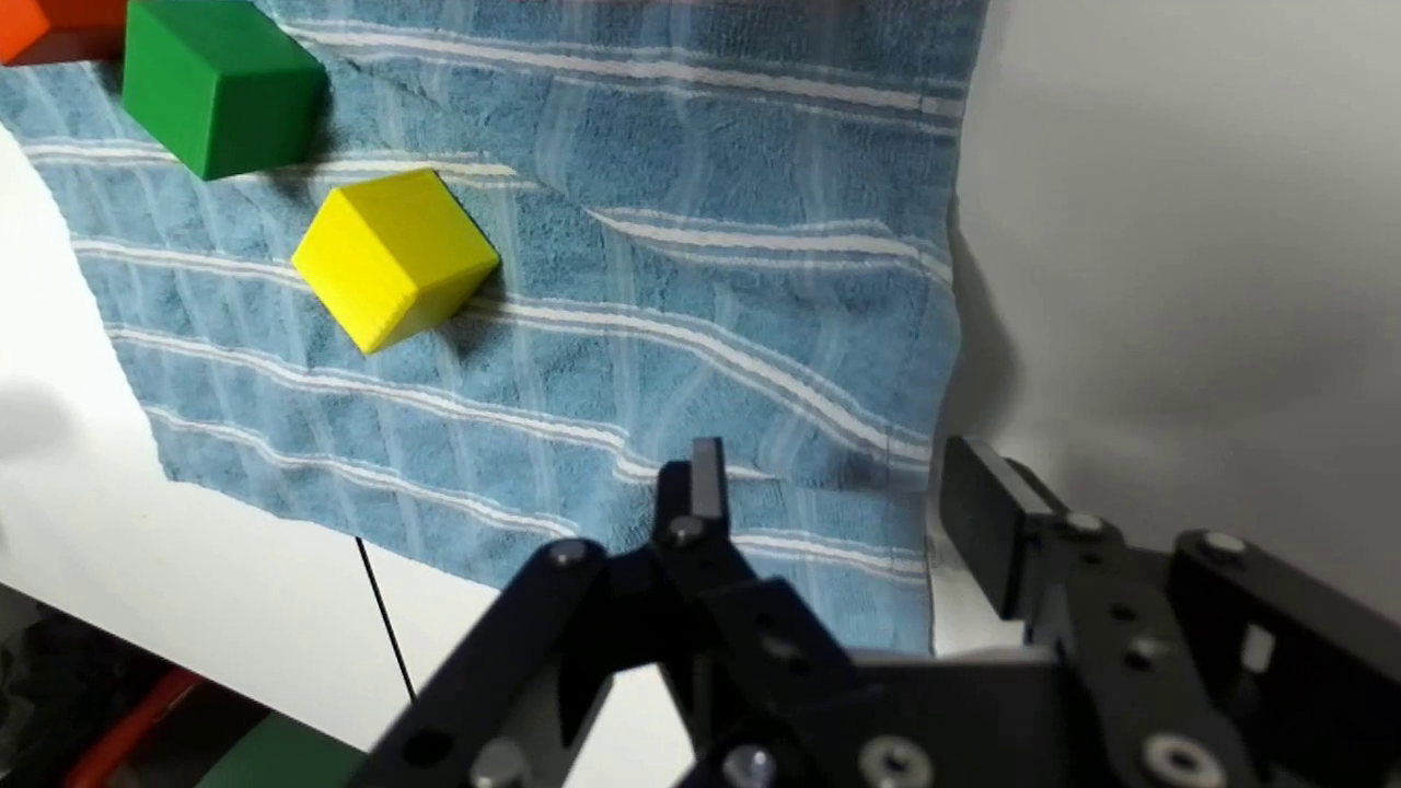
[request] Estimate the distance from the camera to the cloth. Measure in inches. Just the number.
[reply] 9.5
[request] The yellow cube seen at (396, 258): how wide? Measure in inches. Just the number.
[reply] 2.6
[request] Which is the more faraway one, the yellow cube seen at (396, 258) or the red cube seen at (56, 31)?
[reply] red cube
